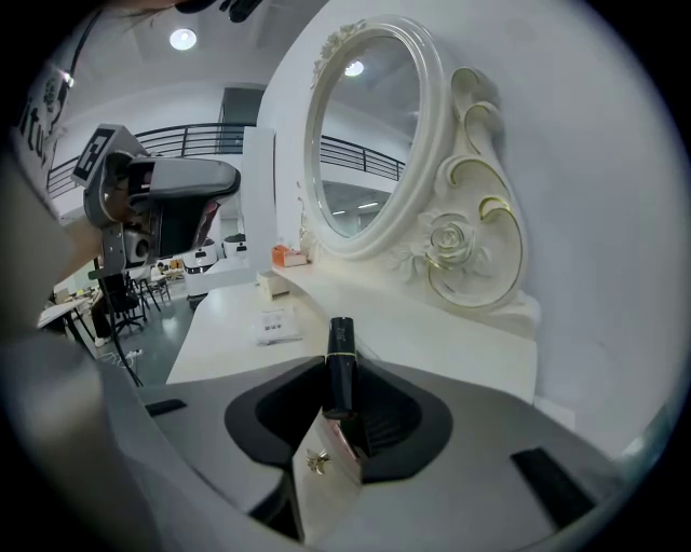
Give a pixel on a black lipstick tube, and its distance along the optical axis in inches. [342, 368], 4.1 inches
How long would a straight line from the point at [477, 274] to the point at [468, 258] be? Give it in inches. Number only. 0.9
